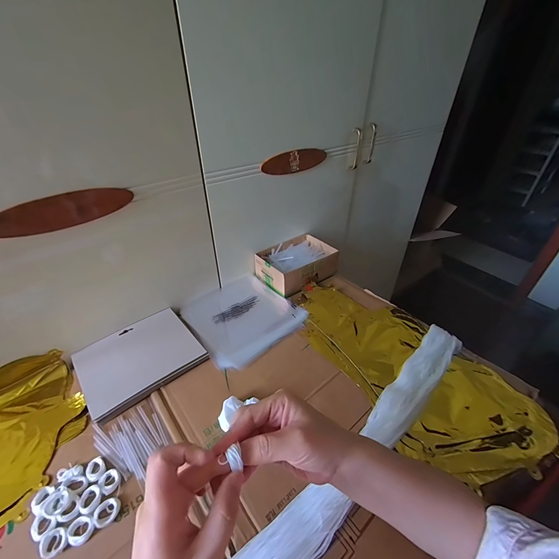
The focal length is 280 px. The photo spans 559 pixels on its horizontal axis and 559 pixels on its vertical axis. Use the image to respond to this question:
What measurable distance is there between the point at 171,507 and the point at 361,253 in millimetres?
1367

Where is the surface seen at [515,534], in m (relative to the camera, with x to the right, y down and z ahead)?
(0.221, 0.239, 0.261)

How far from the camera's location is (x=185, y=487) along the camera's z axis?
0.199m

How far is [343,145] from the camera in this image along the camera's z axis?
768 mm

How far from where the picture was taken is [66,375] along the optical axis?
1.656ft

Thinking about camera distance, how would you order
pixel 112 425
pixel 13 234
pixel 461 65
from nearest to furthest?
1. pixel 13 234
2. pixel 112 425
3. pixel 461 65

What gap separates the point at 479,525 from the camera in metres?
0.280

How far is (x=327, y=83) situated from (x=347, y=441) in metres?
0.849

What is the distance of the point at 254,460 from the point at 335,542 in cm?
22.7

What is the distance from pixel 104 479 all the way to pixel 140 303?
12.41 inches

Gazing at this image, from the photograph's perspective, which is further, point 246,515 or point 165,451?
point 246,515

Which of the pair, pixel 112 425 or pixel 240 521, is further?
pixel 112 425

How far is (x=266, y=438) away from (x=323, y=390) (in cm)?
28.5

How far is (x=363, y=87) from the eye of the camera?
695 mm

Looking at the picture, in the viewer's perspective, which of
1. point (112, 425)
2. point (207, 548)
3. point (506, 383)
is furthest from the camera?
point (506, 383)

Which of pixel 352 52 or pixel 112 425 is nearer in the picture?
pixel 112 425

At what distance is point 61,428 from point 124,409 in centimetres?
8.8

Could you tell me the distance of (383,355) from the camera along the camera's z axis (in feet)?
1.758

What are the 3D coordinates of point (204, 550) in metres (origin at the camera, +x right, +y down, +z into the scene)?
(-0.047, 0.170, 0.175)

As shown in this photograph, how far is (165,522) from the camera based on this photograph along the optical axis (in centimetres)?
17.4

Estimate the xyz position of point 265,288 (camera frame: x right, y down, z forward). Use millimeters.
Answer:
(-37, 23, 728)

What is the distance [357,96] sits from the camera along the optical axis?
71.3 cm

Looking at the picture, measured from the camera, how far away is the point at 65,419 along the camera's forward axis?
440mm
